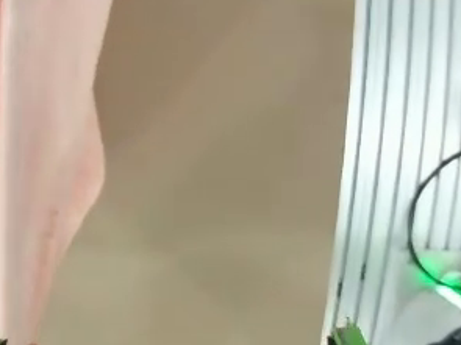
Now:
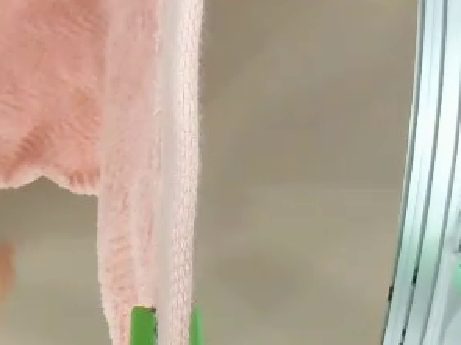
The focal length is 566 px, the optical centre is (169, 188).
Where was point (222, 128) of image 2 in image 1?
[170, 129]
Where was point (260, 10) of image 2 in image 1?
[205, 20]
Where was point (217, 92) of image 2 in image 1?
[166, 96]
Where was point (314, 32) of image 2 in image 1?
[256, 40]
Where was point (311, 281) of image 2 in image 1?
[256, 272]
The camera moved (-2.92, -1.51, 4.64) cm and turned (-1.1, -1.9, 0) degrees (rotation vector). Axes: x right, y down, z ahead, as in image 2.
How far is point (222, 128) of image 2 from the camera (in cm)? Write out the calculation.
In image 1: (170, 129)
Lens distortion: small
With the camera's turn undone = (170, 129) rotated by (1.1, 1.9, 0) degrees = (189, 118)
Parallax in x = 189 − 222 = -33 px
Pixels from centre = 189 − 169 = 20 px
Depth = (focal length × move right − pixels from centre × move ahead) / parallax = (566 × (-2.92) − 20 × 4.64) / (-33) = (-1652.72 − 92.8) / (-33) = -1745.52 / (-33) = 52.9 cm
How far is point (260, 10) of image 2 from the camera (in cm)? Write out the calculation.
In image 1: (205, 20)
Lens distortion: too large to triangulate
Depth by eye ≈ 49.9 cm
